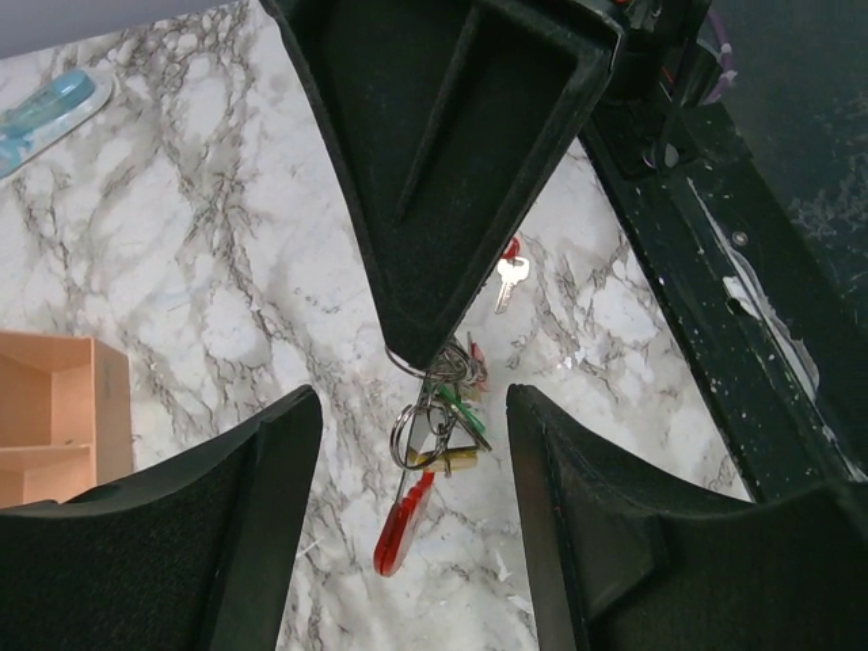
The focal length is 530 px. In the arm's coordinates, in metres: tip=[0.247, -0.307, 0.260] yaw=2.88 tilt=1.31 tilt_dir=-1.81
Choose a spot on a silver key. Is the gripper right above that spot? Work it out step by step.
Silver key: pixel (513, 270)
Going straight down, the gripper lands at: (460, 504)
Gap right in the image ≈ 0.047 m
Gap up in the image ≈ 0.180 m
Image right, in the arm's axes = (cos(yaw), sin(yaw)) = (cos(2.88), sin(2.88)) = (-0.966, 0.259)
Image up, in the arm's axes = (-sin(yaw), cos(yaw)) = (-0.259, -0.966)
Move = gap right × image right + gap up × image up = 0.047 × (-0.966, 0.259) + 0.180 × (-0.259, -0.966) = (-0.092, -0.162) m
Goal = tip + move = (0.247, -0.307) + (-0.092, -0.162) = (0.155, -0.469) m
Distance to move = √((-0.092)² + (-0.162)²) = 0.186 m
Lined up (within 0.02 m)? 0.186 ≥ 0.02, so no
